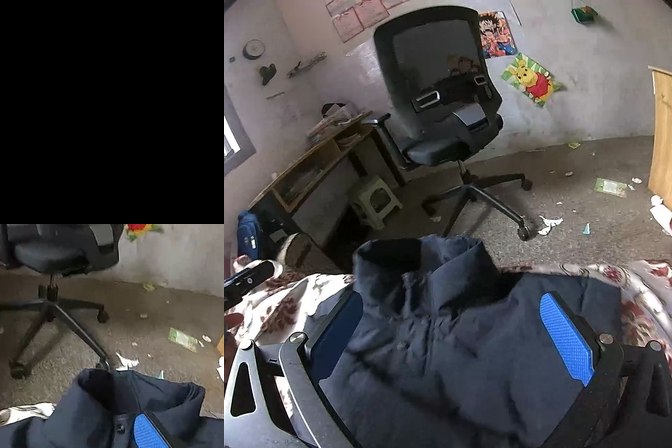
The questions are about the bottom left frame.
- How much farther from the camera is the spot at pixel <213, 256> than the black office chair at <59, 233>?
- Approximately 1.3m.
- Please report the distance between the lens and the spot at pixel <2, 337>.
- Maybe 1.0m.
- Say which is nearer to the lens: the spot at pixel <160, 232> or the spot at pixel <205, 265>.
- It looks like the spot at pixel <160, 232> is nearer.
- Based on this photo, what's the distance between the spot at pixel <213, 256> and the black office chair at <59, 233>?
- Straight line: 1.7m.
- Which one is more in the foreground, the spot at pixel <111, 333> or the spot at pixel <205, 343>?
- The spot at pixel <111, 333>, I think.
